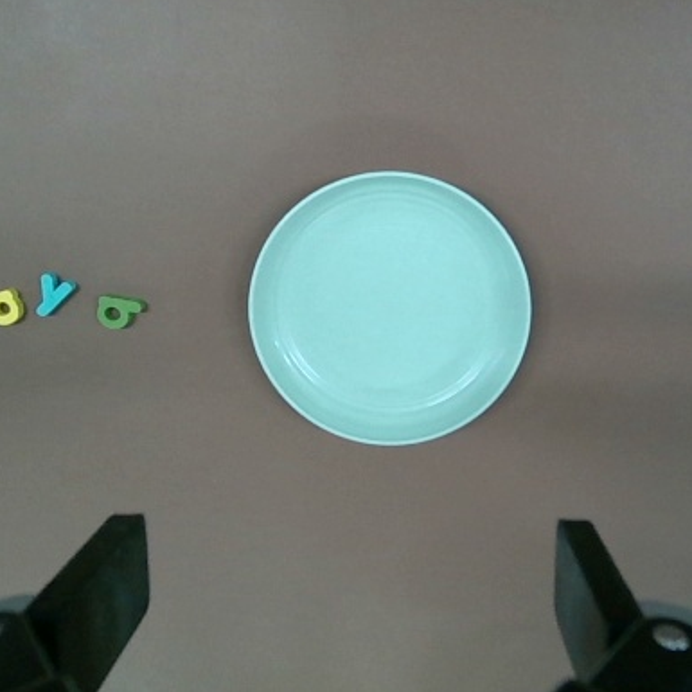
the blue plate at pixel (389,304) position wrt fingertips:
Right by 0.4 centimetres, then up by 0.2 centimetres, then forward by 35.0 centimetres.
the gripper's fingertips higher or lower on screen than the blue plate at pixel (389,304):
Lower.
